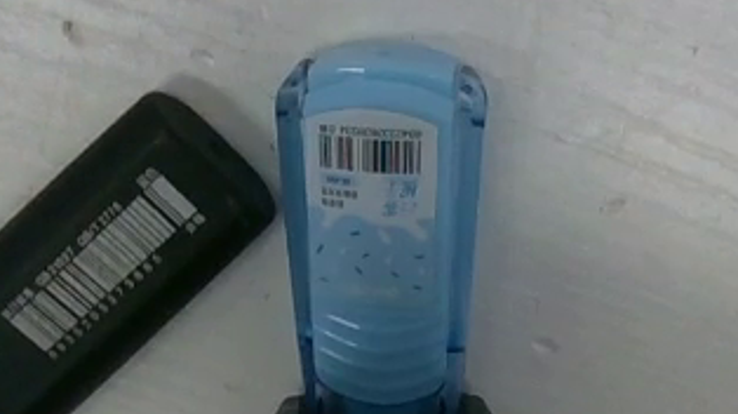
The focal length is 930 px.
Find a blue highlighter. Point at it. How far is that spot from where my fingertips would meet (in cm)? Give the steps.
Where the fingertips would meet: pixel (390, 401), depth ≈ 14.9 cm
Blue highlighter: pixel (377, 121), depth ≈ 11.2 cm
Ahead = object depth − fingertip depth = 11.2 − 14.9 = -3.7 cm
Right of the fingertips ≈ -0.1 cm
Down from the fingertips ≈ -3.8 cm
Total distance = √(ahead² + right² + down²) = √((-3.7)² + (-0.1)² + (-3.8)²) = 5.3 cm
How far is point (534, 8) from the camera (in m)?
0.120
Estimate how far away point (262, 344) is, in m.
0.146
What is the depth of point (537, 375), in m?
0.146
